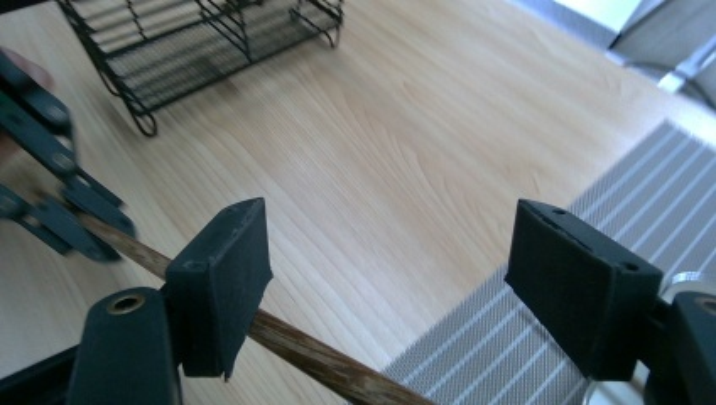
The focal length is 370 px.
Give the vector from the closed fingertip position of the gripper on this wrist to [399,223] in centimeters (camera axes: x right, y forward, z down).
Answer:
(2.1, 15.1, 0.9)

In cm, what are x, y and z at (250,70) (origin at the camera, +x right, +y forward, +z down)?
(-10.1, 34.6, -12.5)

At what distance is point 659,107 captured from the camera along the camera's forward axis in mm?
349

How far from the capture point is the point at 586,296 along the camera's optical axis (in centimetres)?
7.3

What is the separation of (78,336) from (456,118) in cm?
31.4

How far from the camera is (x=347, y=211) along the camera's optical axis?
267mm

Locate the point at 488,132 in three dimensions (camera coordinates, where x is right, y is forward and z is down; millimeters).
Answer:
(114, 318, -60)

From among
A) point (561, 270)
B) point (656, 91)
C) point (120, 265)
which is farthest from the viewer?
point (656, 91)

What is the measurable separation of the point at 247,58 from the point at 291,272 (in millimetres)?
211

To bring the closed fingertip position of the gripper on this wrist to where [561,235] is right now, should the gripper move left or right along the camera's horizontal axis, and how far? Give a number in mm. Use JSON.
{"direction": "right", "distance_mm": 36}

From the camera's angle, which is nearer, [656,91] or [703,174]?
[703,174]

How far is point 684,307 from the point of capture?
0.061 m

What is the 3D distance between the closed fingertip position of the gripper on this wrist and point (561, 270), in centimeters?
4.9

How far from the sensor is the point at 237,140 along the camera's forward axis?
0.977ft

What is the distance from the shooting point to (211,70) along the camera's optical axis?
0.341m

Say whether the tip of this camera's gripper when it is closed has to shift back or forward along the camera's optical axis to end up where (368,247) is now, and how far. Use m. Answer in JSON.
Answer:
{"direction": "forward", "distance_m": 0.140}

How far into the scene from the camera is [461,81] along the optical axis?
0.353 metres

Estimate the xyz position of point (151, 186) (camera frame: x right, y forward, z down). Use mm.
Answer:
(-153, 270, -11)

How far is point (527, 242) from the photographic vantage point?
0.093m

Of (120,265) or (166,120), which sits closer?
(120,265)

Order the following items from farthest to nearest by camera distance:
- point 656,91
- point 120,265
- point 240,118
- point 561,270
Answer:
point 656,91 → point 240,118 → point 120,265 → point 561,270

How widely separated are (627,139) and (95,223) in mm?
397

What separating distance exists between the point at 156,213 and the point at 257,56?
0.597ft

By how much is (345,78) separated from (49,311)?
28.2 centimetres

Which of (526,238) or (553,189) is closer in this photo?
(526,238)

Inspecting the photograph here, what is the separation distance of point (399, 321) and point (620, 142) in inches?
10.21

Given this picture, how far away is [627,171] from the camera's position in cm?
30.3
